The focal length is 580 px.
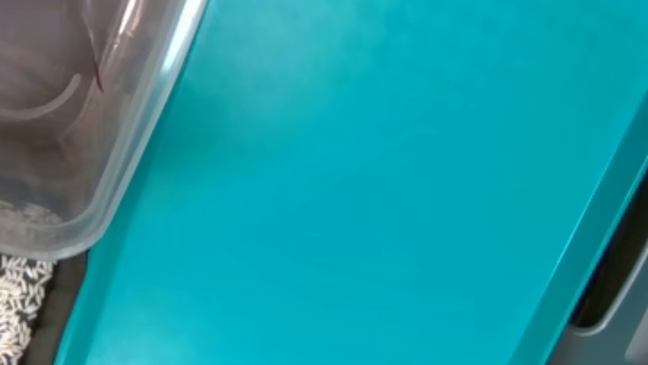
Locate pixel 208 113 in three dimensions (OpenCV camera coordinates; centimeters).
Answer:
(-5.7, -3.3, 28.4)

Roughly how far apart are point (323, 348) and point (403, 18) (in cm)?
19.3

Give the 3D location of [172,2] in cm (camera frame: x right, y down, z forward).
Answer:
(-4.5, -5.3, 17.2)

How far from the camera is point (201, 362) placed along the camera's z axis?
32.0 centimetres

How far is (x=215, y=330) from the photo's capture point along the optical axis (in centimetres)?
31.7

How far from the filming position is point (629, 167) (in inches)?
14.75

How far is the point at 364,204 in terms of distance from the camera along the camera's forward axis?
32.8cm

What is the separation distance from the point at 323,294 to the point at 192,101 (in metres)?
0.13

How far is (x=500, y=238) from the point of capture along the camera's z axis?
368mm

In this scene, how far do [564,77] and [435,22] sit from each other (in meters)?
0.09

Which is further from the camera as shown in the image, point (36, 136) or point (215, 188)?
point (215, 188)

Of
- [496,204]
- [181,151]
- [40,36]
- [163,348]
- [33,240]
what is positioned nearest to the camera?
[33,240]

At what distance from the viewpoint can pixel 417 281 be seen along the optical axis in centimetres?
35.5

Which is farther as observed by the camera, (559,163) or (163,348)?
(559,163)

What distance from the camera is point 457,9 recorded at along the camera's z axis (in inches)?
12.35

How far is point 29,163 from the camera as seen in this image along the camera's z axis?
0.25 m

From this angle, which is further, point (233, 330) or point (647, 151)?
point (647, 151)

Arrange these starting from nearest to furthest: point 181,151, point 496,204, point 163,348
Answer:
1. point 181,151
2. point 163,348
3. point 496,204

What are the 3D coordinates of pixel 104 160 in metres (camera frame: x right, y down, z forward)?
(-0.071, -0.007, 0.185)

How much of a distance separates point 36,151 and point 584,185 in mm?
320

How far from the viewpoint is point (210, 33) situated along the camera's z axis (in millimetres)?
274

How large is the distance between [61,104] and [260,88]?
92mm

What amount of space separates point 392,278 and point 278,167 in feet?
0.34
